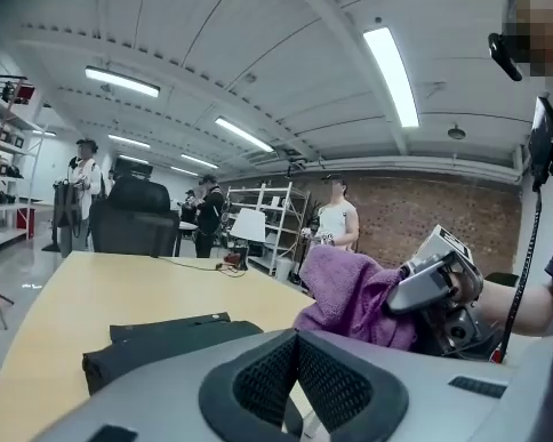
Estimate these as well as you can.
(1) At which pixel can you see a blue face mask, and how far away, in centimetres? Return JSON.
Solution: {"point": null, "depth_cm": null}
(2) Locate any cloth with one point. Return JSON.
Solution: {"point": [347, 294]}
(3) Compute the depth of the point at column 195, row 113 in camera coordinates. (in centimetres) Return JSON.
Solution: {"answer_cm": 323}
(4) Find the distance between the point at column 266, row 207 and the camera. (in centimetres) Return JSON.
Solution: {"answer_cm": 406}
